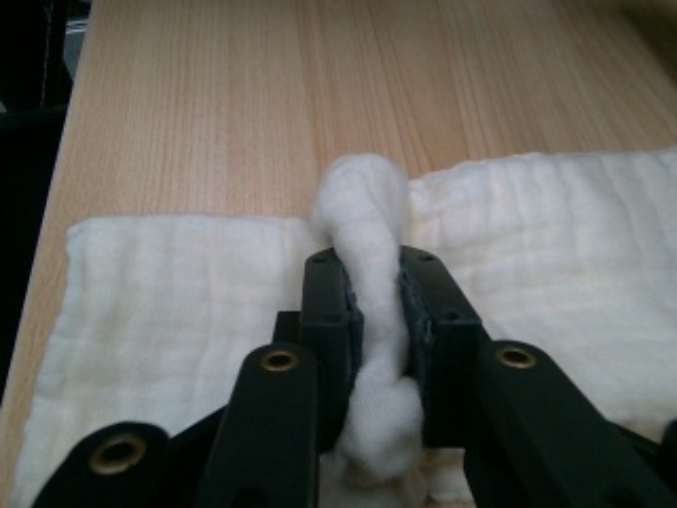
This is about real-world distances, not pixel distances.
* **the spot at (282,392)–the spot at (151,138) distance:** 11.2 centimeters
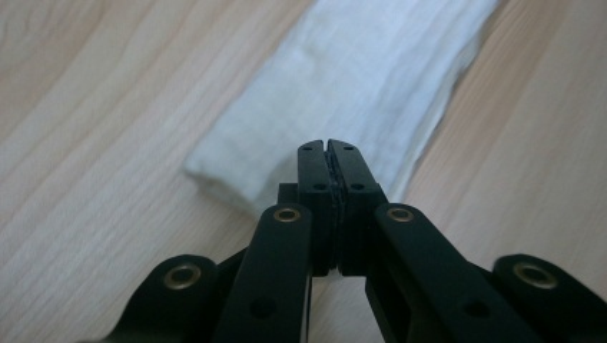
* **the spot at (47,116)–the spot at (537,75) distance:** 22.2 centimeters
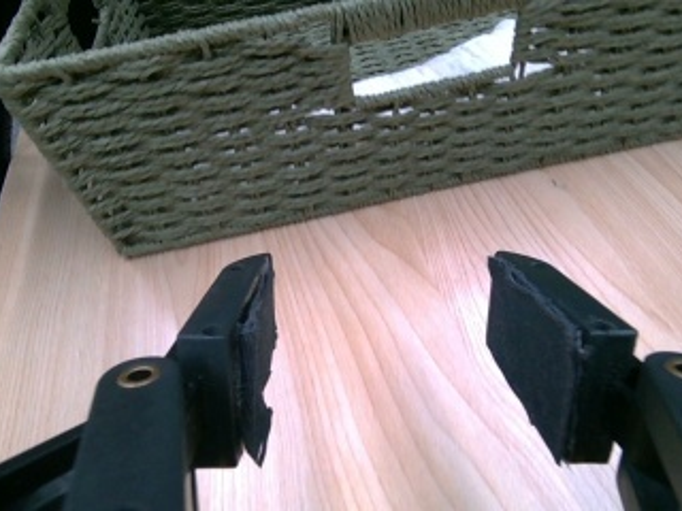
* **the spot at (559,107)–the spot at (218,118) distance:** 18.2 centimeters
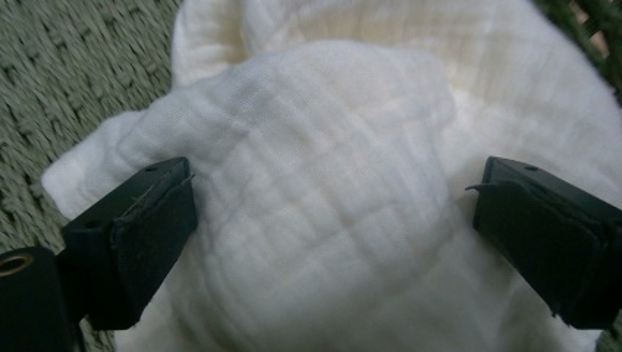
* **the spot at (100,18)–the spot at (22,104) distance:** 4.4 centimeters
